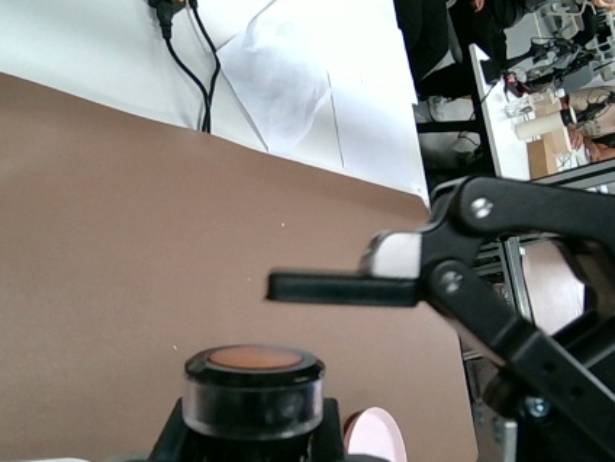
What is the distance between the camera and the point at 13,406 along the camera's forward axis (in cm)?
48.5

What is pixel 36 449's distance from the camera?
1.614 feet

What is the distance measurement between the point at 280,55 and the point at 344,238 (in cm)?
33.1

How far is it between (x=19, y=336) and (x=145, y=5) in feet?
1.509

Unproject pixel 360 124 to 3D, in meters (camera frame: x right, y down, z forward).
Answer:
(0.105, -0.212, 1.129)

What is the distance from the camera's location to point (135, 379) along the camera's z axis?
591mm

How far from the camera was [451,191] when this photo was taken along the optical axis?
165mm

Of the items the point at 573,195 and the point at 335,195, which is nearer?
the point at 573,195

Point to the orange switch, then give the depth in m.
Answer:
(253, 394), 0.122 m

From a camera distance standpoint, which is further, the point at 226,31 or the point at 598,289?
the point at 226,31

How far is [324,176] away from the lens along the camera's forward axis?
965 mm

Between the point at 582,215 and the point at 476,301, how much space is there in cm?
3.9

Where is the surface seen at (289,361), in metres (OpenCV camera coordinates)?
(-0.005, 0.032, 0.139)

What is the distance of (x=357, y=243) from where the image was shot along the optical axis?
1.010m

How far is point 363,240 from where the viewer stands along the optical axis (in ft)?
3.376

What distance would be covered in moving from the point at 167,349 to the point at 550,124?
6.228 feet

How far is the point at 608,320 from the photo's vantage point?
156 millimetres

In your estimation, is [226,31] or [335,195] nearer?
[226,31]
